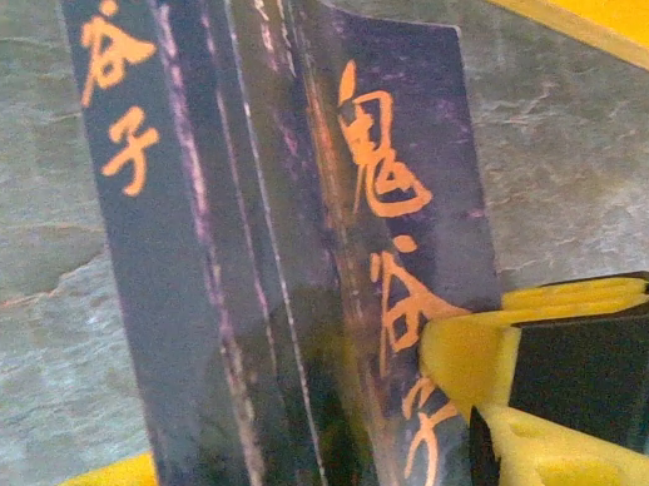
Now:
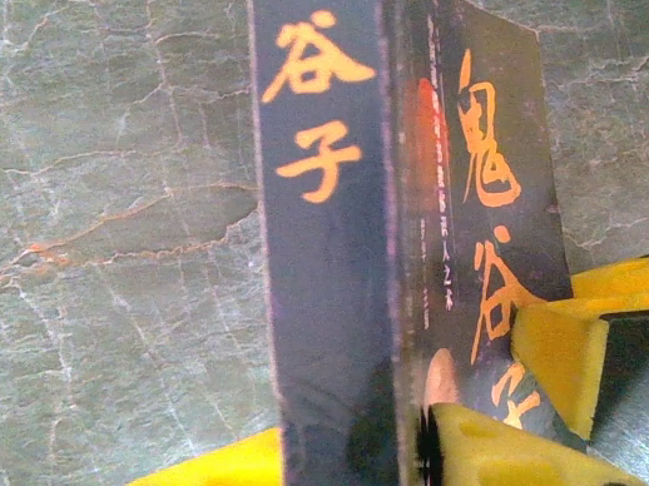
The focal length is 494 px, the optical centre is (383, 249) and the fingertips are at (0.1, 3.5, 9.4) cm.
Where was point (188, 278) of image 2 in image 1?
[5, 340]
